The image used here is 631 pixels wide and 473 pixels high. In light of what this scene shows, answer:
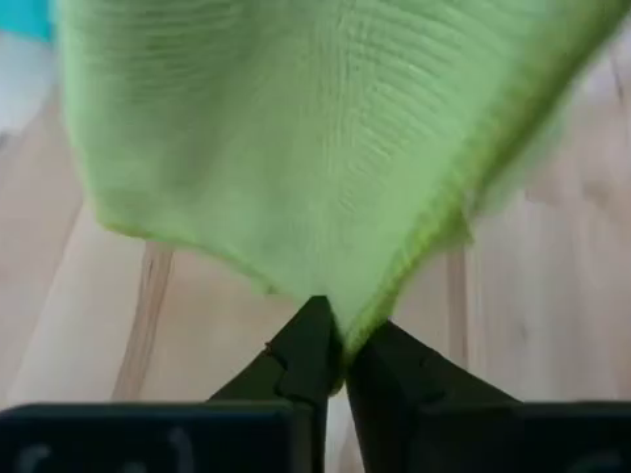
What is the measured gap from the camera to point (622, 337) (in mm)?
256

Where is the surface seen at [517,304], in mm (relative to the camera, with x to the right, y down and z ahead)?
(117, 39, 251)

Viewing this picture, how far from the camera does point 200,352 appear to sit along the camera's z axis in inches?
8.10

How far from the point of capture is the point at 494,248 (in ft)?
0.865

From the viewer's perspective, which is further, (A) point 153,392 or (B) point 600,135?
(B) point 600,135

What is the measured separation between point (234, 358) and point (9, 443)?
0.180m

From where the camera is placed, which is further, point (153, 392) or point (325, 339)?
point (153, 392)

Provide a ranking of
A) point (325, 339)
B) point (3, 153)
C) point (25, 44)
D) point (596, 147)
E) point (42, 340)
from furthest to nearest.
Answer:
point (596, 147) > point (25, 44) > point (3, 153) > point (42, 340) > point (325, 339)

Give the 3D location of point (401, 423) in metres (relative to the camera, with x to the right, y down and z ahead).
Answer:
(0.013, 0.027, 0.062)

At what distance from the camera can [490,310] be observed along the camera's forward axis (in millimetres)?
246

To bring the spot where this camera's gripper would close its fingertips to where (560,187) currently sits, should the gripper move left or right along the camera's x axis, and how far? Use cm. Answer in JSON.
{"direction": "right", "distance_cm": 16.1}

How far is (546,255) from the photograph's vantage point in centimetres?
26.9

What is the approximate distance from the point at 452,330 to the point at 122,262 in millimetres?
180

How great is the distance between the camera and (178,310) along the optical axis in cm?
21.2

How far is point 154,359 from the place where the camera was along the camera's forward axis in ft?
0.656

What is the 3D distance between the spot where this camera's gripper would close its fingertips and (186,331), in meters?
0.124

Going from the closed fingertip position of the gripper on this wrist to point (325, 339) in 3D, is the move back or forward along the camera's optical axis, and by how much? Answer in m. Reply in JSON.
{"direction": "back", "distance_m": 0.029}

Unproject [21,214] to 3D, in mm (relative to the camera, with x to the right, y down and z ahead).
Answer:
(-154, -11, 215)

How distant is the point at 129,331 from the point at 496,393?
18.5 centimetres

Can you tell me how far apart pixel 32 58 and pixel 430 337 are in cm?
28.9

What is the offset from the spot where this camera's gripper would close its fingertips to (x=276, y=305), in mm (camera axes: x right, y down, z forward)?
(-26, 16, 113)

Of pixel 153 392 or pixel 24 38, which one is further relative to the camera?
pixel 24 38

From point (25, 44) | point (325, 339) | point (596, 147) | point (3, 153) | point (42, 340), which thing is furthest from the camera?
point (596, 147)

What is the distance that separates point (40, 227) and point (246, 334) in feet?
0.397

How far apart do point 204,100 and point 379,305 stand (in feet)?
0.222

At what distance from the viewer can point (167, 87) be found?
0.105 meters

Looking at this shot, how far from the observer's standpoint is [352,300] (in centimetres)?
10.3
